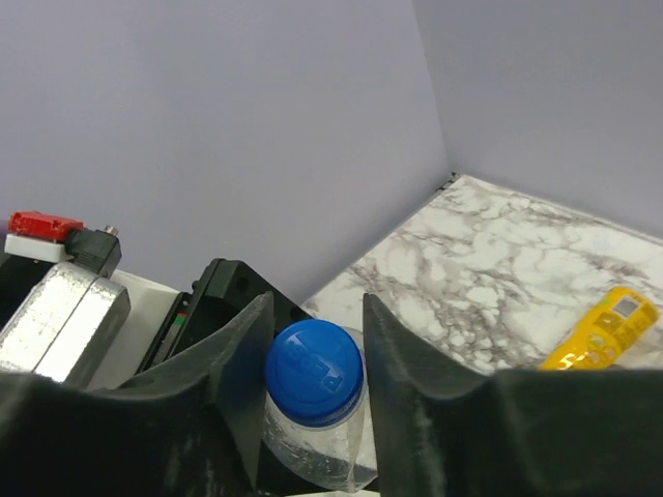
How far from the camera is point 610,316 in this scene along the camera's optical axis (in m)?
0.54

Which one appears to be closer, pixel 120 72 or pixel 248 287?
pixel 248 287

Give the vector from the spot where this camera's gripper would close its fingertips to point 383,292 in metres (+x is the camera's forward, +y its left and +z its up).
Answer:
(0.650, -0.102, -0.061)

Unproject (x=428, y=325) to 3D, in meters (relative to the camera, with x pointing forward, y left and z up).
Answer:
(0.710, -0.164, -0.130)

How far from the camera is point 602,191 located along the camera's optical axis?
0.71 m

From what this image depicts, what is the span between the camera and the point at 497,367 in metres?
0.62

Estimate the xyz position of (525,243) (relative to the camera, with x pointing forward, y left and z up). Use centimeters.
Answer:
(75.9, -35.9, 1.4)

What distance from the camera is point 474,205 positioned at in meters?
0.88

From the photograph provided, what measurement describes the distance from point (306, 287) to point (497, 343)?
0.41 meters

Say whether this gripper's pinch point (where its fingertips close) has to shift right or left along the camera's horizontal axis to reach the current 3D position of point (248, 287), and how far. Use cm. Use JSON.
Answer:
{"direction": "left", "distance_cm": 3.6}

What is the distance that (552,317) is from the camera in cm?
64.0

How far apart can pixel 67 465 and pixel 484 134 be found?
2.978 ft

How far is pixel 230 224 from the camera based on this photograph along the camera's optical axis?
72.2 centimetres

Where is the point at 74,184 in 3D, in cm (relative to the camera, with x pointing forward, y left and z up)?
(56.1, 36.4, 9.3)

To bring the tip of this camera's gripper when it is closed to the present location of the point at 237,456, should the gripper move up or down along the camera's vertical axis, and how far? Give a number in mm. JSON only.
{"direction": "down", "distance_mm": 27}

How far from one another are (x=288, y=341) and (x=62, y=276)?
80 mm

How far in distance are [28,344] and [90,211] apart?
53.7 cm

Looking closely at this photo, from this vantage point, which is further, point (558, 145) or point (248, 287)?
point (558, 145)

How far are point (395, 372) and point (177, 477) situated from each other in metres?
0.04

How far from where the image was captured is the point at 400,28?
764mm

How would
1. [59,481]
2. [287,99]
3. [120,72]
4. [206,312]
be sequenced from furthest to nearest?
[287,99]
[120,72]
[206,312]
[59,481]

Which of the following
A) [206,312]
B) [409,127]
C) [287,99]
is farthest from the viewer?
[409,127]

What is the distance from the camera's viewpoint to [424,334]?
2.303 ft

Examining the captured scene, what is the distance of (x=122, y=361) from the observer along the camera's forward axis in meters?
0.17

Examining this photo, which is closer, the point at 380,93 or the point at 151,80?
the point at 151,80

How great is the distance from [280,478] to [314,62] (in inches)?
26.31

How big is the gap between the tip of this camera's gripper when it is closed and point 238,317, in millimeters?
38
